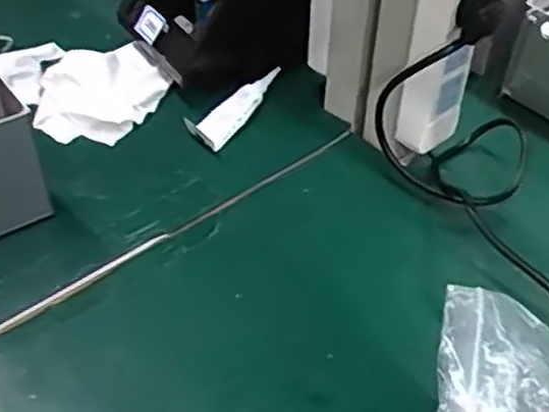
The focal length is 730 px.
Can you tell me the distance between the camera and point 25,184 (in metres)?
0.576

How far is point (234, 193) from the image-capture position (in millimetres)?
649

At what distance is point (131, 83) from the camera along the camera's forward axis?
0.742 metres

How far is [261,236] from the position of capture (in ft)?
2.022

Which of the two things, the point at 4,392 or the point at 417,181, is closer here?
the point at 4,392

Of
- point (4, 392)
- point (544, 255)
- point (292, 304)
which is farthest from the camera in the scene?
point (544, 255)

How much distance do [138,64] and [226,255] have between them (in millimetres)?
271

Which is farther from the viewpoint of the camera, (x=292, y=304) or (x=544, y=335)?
(x=292, y=304)

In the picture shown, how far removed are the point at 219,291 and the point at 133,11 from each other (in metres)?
0.362

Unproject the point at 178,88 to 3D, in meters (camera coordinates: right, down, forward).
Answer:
(-0.096, -0.119, 0.742)

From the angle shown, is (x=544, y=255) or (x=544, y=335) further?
(x=544, y=255)

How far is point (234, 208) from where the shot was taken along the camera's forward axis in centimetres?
63.8

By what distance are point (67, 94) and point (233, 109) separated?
0.539 feet

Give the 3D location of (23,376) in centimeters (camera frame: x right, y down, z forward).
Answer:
(-17.2, 11.7, 50.8)

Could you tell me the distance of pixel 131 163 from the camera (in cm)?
66.7

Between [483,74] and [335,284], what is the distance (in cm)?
35.3

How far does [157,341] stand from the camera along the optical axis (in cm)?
53.3

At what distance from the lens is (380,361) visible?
0.531 metres

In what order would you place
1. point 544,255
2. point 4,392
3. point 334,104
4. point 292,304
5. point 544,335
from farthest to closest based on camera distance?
point 334,104
point 544,255
point 292,304
point 4,392
point 544,335

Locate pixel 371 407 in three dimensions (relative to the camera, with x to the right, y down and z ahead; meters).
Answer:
(0.066, 0.138, 0.502)

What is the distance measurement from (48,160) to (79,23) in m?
0.200

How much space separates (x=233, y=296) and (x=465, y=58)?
27.5 cm

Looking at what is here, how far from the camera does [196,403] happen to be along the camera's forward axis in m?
0.500
